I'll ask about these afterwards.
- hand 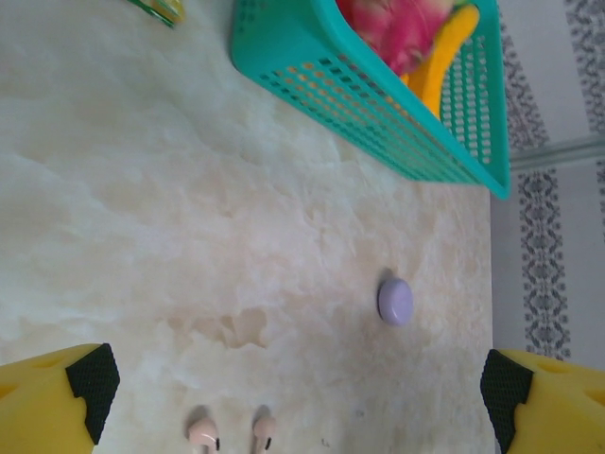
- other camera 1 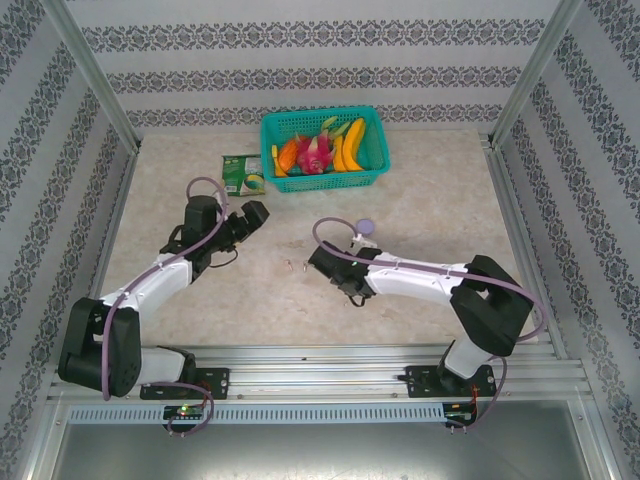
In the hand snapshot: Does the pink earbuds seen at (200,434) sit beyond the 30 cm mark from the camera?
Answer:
nope
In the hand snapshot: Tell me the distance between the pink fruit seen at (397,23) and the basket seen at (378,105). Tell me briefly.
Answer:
7.2 cm
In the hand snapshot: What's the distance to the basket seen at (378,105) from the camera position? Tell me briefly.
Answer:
About 25.5 cm.
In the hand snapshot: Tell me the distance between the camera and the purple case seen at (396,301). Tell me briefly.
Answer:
Estimated at 37.0 cm.
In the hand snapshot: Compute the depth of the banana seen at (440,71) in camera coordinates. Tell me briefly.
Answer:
Somewhere near 38.1 cm.
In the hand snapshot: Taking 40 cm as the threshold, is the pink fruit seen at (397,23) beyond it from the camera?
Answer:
nope
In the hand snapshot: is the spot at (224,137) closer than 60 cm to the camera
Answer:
yep
